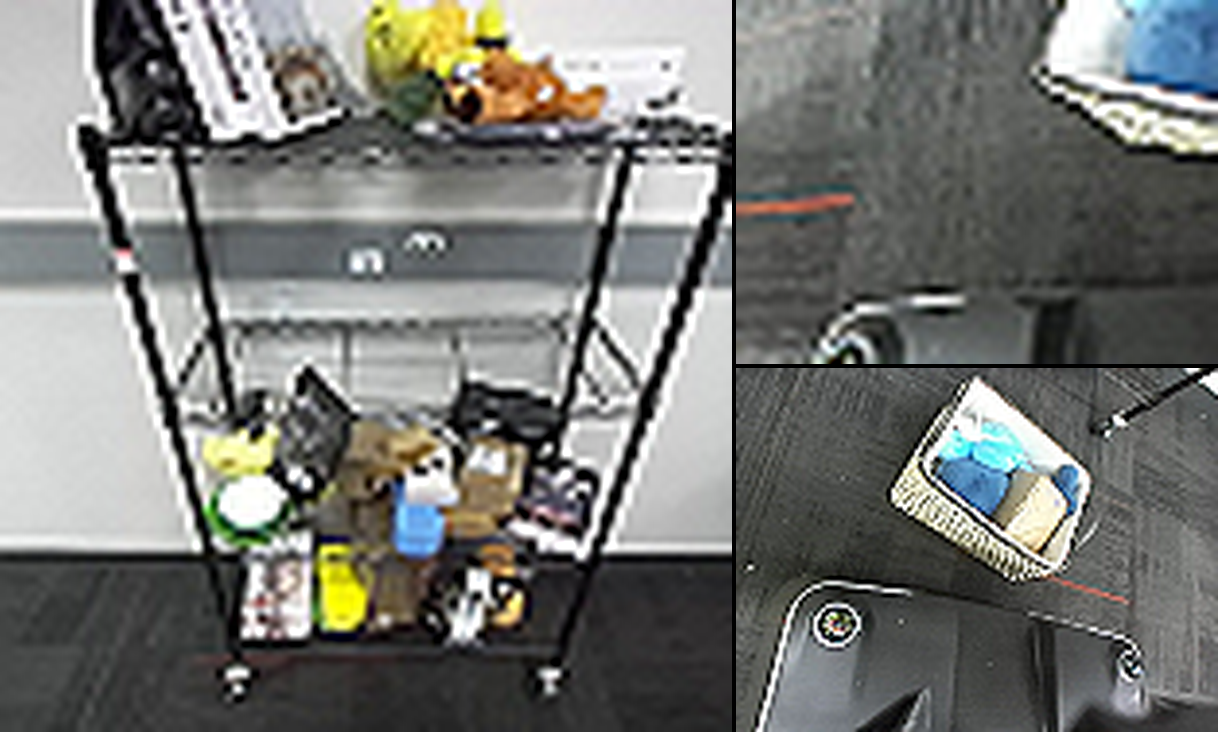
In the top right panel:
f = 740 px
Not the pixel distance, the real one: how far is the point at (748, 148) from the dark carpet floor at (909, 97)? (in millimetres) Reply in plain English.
They're about 353 millimetres apart.
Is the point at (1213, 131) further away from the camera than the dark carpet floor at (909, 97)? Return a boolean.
false
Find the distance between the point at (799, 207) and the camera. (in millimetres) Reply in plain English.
Maybe 1196 millimetres.
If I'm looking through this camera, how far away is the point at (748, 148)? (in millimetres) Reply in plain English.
Approximately 1318 millimetres.
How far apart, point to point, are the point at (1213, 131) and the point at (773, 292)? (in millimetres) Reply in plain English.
Roughly 768 millimetres.
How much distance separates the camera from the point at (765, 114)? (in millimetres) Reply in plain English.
Around 1313 millimetres.
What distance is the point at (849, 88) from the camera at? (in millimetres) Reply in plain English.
1197 millimetres, roughly.
